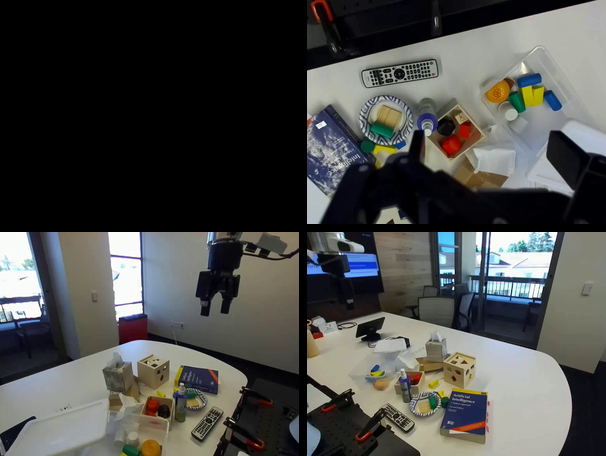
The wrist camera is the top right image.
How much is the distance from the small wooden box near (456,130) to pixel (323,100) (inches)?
15.1

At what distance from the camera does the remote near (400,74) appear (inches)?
23.6

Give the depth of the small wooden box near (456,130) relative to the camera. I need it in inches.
27.0

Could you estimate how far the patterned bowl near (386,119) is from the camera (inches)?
25.2

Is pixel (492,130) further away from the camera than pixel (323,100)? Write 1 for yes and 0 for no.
1

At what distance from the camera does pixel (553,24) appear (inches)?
24.6

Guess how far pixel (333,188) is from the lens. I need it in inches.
26.0

